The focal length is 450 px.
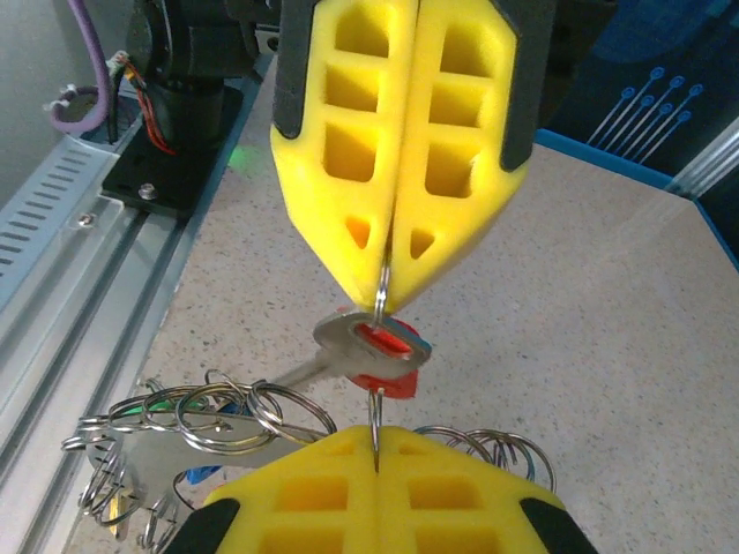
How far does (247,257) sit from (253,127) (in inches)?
7.06

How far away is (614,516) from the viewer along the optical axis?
13.20 inches

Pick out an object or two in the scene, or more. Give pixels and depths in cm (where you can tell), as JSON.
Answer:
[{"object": "red-headed key", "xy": [381, 346], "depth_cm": 9.8}, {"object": "blue key", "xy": [203, 473]}]

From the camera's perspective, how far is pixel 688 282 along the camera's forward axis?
0.582 meters

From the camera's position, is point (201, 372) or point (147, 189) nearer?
point (201, 372)

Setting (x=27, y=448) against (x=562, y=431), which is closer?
(x=27, y=448)

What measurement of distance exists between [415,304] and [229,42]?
25.1 cm

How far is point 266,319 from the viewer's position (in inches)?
13.35

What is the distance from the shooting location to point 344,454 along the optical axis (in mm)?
78

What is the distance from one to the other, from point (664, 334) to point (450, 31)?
0.523m

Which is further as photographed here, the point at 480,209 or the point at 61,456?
the point at 61,456

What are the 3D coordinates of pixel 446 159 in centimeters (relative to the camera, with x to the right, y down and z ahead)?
(1.5, -2.4, 8.9)

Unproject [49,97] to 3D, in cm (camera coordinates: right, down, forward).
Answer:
(-29.1, -16.6, 40.4)

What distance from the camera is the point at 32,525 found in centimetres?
22.2

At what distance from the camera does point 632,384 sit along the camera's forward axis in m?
0.429

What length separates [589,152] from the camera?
2.442 feet

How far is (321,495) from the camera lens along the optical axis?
0.072 meters

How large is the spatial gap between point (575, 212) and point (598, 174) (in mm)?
146
